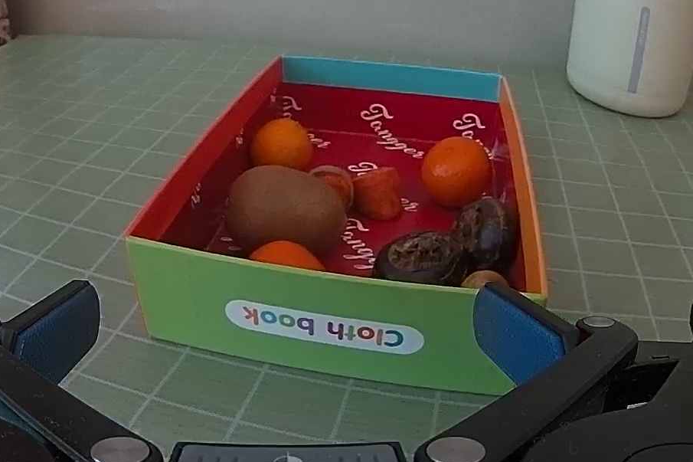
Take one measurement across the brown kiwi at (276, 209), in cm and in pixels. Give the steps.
True span ≈ 6.0 cm
Edges: (226, 207), (346, 214)
Apparent span = √((346 − 226)² + (214 − 207)²) = 120 px
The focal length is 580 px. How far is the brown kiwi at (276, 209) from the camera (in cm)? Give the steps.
Distance from the camera = focal length × true span / apparent span = 580 × 6.0 / 120 = 29.0 cm
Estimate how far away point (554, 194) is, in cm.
35.2
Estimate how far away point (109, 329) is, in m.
0.25
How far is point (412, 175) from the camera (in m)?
0.38
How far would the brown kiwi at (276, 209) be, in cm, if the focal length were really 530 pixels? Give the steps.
Distance from the camera = focal length × true span / apparent span = 530 × 6.0 / 120 = 26.5 cm
